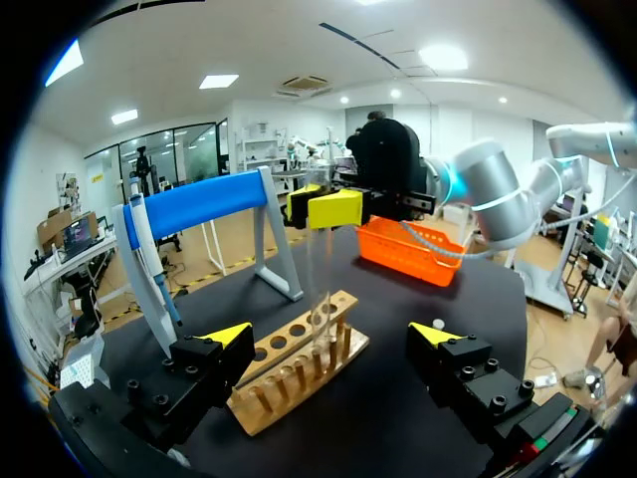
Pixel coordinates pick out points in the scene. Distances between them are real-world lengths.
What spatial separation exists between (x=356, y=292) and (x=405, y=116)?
5.72 metres

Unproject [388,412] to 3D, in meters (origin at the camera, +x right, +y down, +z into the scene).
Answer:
(0.080, 0.220, 0.214)

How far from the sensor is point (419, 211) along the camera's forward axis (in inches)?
7.38

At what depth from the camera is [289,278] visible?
42.9 cm

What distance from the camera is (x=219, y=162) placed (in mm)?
4939

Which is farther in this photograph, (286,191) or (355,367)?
(286,191)

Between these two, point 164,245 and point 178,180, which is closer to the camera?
point 164,245

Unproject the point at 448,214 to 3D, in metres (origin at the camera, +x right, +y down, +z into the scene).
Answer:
(2.036, -0.597, 3.181)

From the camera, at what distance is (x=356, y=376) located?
27.5cm

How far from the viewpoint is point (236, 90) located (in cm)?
301.1

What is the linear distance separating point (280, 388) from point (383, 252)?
421 millimetres

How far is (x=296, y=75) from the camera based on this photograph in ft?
9.09

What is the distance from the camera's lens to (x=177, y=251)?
243.8cm

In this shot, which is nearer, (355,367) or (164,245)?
(355,367)

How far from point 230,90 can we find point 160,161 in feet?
8.40

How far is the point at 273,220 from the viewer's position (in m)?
0.39

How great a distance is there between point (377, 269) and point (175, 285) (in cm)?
209.7
